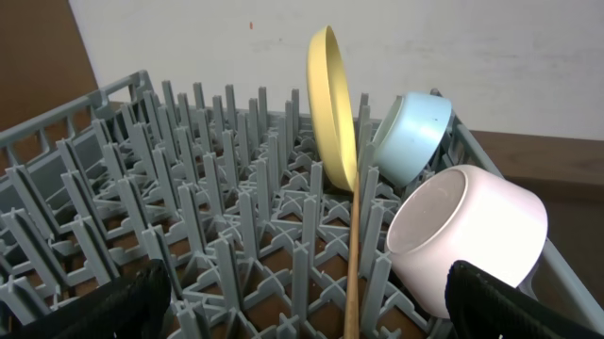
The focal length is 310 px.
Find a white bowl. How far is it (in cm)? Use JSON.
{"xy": [470, 217], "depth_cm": 19.5}
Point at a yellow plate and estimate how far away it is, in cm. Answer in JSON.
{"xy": [326, 75], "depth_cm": 27.3}
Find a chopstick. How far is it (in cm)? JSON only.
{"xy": [353, 276], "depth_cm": 25.2}
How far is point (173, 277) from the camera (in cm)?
24.8
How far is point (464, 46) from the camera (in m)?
0.519
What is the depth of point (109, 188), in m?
0.369
